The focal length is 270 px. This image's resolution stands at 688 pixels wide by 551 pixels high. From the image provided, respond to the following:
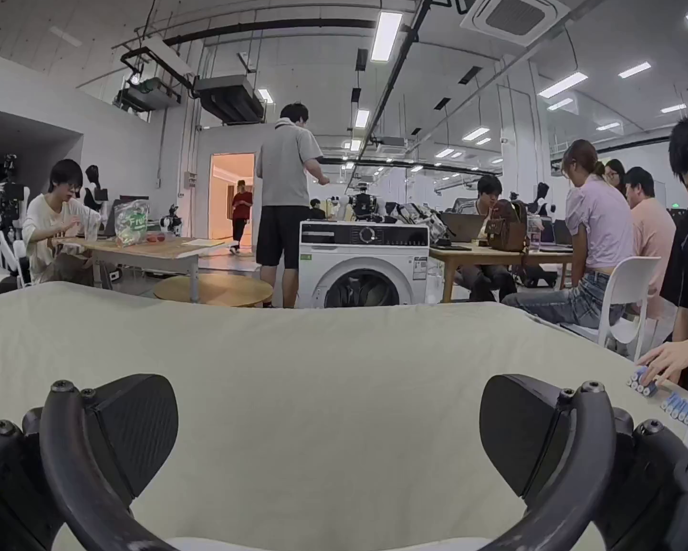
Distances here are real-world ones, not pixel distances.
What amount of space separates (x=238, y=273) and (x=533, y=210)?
14.891 feet

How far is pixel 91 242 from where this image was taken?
0.895 meters

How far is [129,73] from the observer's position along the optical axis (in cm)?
323.7

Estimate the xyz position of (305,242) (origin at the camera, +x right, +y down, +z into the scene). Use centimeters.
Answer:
(-16.9, -14.4, 116.7)

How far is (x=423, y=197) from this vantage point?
7.345 m

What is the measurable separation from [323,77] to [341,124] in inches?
59.19

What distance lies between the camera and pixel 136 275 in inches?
126.33

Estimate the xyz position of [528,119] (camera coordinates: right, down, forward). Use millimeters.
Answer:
(4554, -3579, 4816)

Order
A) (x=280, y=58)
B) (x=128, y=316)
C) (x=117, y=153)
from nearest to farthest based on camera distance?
1. (x=128, y=316)
2. (x=117, y=153)
3. (x=280, y=58)

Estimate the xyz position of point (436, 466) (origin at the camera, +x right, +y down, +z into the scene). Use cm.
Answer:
(11.6, 23.8, 27.5)

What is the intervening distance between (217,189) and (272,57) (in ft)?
11.950

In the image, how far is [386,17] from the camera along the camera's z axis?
2255 mm

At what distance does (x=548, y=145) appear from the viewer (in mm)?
4835

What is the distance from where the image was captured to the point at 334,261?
1186 millimetres

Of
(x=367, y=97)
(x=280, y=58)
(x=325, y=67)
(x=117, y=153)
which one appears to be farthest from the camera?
(x=367, y=97)

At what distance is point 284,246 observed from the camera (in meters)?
1.913

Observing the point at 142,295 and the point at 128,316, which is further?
the point at 142,295

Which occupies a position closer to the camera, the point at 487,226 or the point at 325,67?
the point at 487,226

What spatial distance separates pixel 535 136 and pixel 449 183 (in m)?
2.928

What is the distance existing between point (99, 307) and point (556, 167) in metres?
8.244

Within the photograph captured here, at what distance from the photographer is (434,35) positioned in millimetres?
4207

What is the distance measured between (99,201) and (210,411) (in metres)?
3.782

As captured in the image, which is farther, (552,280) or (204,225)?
(204,225)
